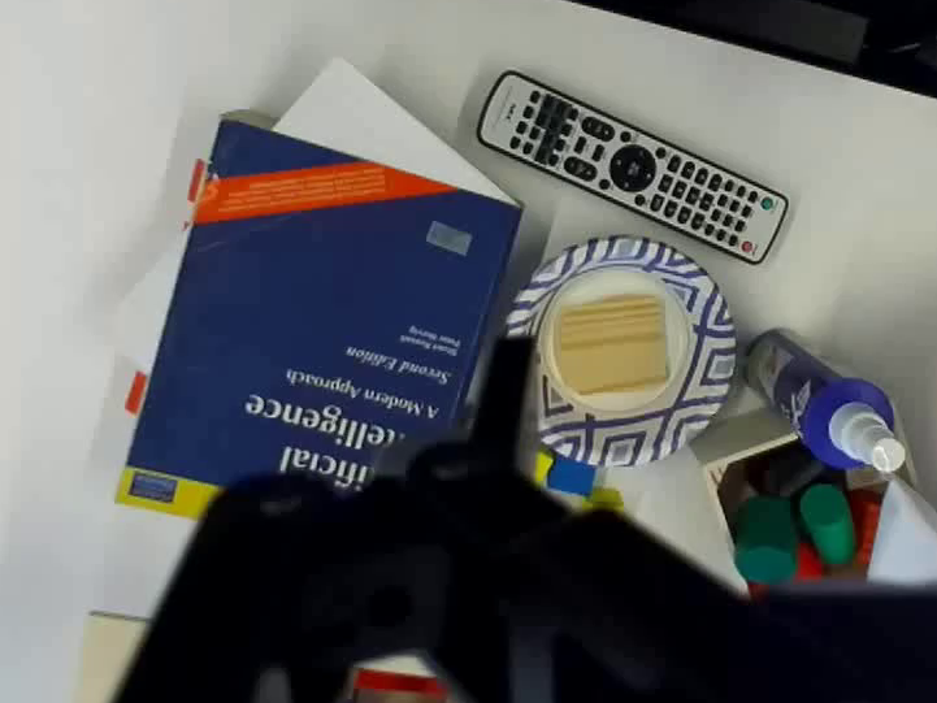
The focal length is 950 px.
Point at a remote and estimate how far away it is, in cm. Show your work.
Pixel: (632, 166)
Endpoints: (487, 102), (777, 232)
Size in the image = √((777 - 487)² + (232 - 102)²) = 318 px
Actual size ≈ 20.6 cm
Distance from the camera = focal length · actual size / size in the image = 950 · 20.6 / 318 = 61.5 cm
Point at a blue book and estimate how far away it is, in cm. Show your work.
Pixel: (330, 316)
Endpoints: (169, 309), (464, 393)
Size in the image = √((464 - 169)² + (393 - 309)²) = 307 px
Actual size ≈ 17.8 cm
Distance from the camera = focal length · actual size / size in the image = 950 · 17.8 / 307 = 55.1 cm
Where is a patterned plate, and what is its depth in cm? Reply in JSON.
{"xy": [617, 445], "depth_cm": 62.7}
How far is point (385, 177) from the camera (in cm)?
56.4
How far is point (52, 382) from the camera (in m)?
0.597
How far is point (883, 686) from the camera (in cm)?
7.5
